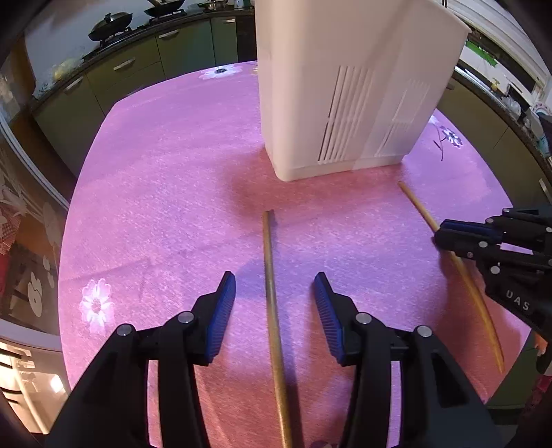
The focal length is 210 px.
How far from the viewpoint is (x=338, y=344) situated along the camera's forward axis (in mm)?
66

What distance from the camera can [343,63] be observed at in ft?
0.26

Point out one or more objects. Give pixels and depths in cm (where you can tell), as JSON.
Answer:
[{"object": "darker chopstick", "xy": [272, 303], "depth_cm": 12.0}, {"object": "pink tabletop", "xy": [166, 165], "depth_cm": 17.3}, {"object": "paler chopstick", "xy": [459, 264]}]

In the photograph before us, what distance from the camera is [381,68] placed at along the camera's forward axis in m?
0.08

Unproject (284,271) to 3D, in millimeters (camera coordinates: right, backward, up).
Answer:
(6, -130, -28)

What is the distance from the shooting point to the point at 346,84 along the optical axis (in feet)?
0.30

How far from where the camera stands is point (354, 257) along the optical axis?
13.5 cm

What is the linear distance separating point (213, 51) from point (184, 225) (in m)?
1.61

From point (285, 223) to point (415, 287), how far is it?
107 millimetres

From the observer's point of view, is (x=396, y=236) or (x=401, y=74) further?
(x=396, y=236)

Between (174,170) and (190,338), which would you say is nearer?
(190,338)

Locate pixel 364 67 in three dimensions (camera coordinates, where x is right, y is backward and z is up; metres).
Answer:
(0.048, -0.081, 0.084)

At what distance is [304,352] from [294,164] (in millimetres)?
122

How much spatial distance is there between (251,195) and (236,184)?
0.02 metres

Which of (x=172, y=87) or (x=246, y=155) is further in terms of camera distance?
(x=172, y=87)

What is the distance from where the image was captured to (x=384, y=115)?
11.6 centimetres

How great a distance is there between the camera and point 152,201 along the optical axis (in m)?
0.15

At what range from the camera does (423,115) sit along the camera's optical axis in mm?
120
